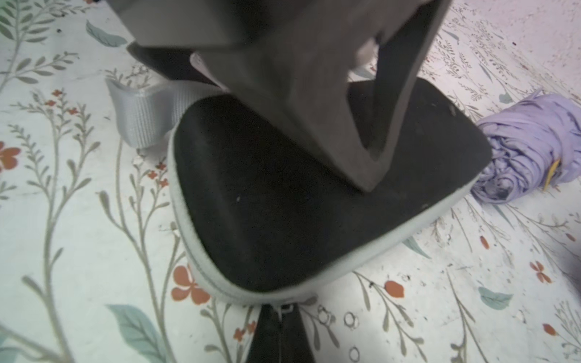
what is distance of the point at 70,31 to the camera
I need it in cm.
The point at 70,31 sits about 13.9 cm away.
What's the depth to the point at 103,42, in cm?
The depth is 14.3 cm.
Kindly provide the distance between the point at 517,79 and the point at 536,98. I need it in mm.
Roughly 190 mm.
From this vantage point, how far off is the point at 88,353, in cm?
7.7 cm from the camera.
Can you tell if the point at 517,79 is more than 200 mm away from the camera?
Yep
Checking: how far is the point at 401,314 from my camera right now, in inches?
Close to 4.8 in.
